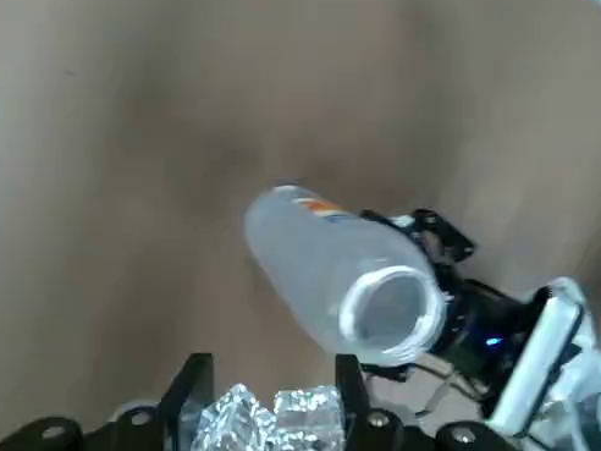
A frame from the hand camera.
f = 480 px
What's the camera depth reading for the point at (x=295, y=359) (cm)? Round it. The depth is 52 cm.
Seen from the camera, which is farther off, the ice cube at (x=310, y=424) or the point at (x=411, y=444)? The ice cube at (x=310, y=424) is more distant.
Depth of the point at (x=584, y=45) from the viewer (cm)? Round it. 56 cm.
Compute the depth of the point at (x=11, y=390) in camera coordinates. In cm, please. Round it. The camera is 44 cm from the point at (x=11, y=390).
